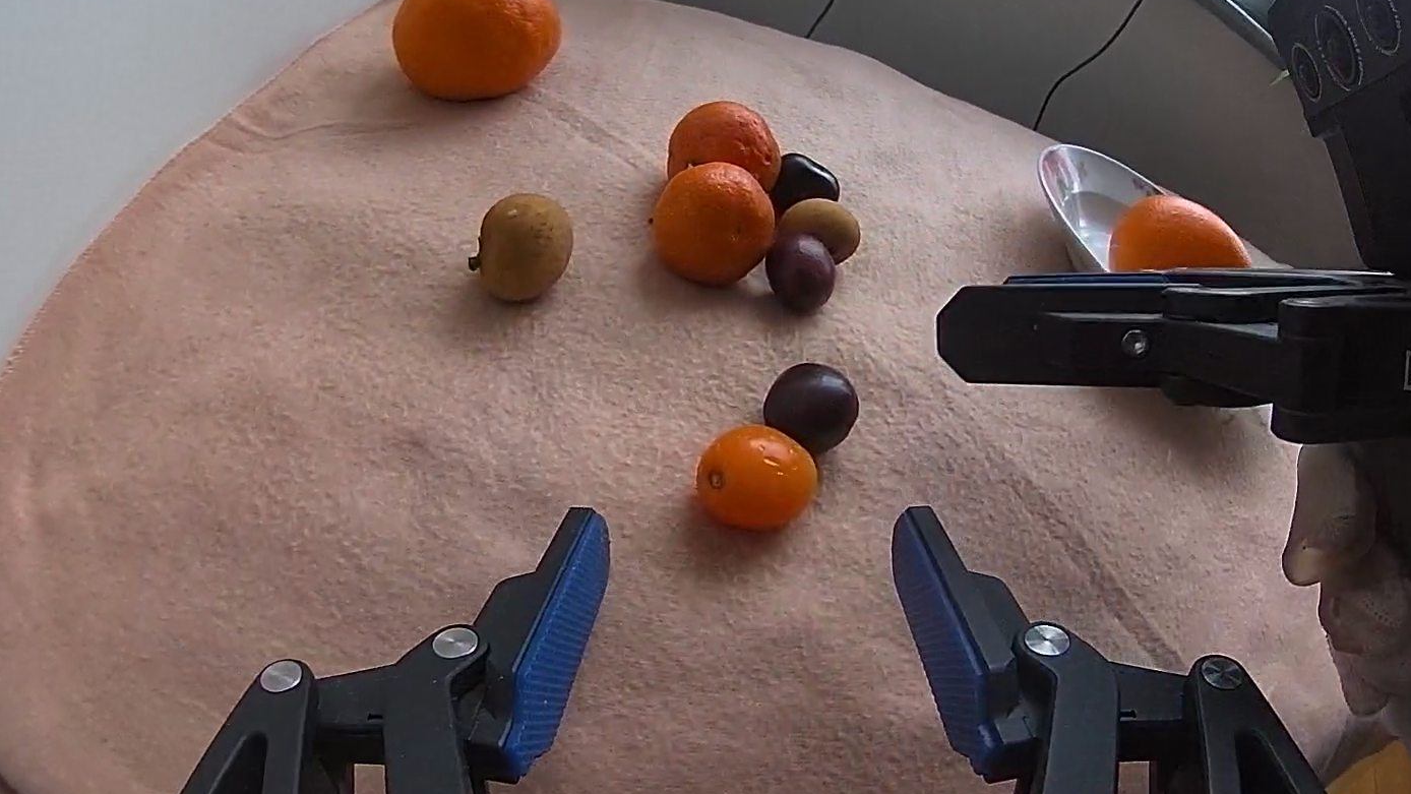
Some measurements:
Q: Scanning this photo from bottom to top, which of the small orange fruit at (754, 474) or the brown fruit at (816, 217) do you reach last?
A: The brown fruit.
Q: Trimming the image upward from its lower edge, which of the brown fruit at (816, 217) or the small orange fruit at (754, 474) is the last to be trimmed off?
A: The brown fruit.
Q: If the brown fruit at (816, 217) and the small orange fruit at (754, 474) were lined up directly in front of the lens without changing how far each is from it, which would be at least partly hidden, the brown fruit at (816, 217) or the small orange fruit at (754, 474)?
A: The brown fruit.
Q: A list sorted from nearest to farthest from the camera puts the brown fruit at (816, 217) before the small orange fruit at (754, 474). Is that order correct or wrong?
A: Wrong.
